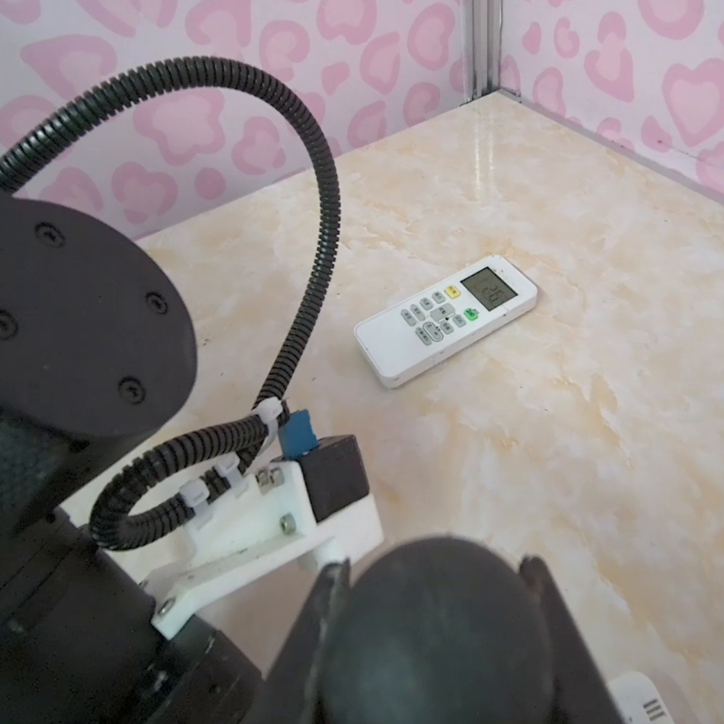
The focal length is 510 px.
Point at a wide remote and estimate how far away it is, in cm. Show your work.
Location: (427, 326)
Edge pixels: (368, 360), (521, 272)
Size in the image = sqrt((521 - 368)**2 + (360 - 272)**2) = 177 px
Actual size ~ 13.1 cm
Depth = focal length * actual size / size in the image = 510 * 13.1 / 177 = 37.7 cm
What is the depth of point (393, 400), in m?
0.34
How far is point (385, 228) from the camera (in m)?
0.47
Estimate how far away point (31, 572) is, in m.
0.14
